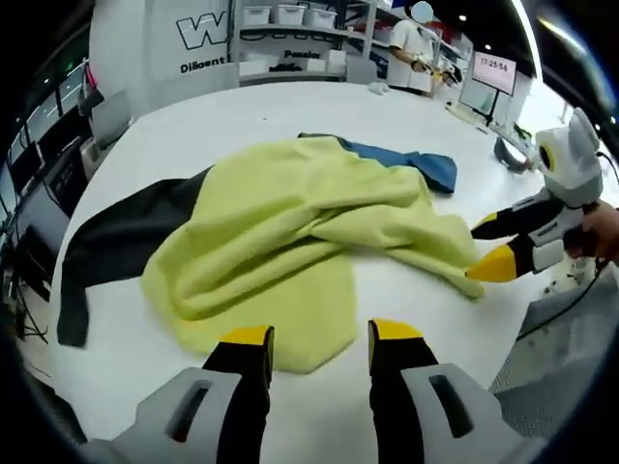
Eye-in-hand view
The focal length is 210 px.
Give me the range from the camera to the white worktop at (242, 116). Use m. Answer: ~0.431m
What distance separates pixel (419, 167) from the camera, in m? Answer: ~0.296m
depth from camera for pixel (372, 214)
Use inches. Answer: ~7.5in
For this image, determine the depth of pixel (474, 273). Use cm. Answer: ~13.3cm
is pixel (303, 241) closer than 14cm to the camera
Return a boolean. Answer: false
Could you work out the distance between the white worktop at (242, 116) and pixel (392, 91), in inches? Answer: ~42.2in
